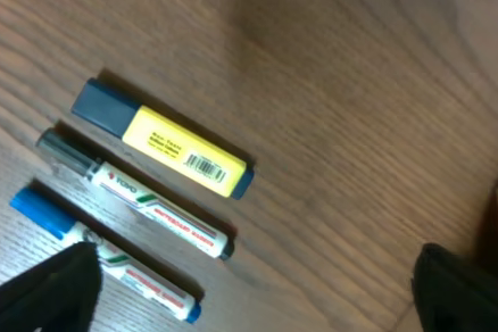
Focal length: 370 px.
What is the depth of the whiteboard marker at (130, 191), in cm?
22.8
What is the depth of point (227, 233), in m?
0.254
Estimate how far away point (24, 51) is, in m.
0.222
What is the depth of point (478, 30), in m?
0.262
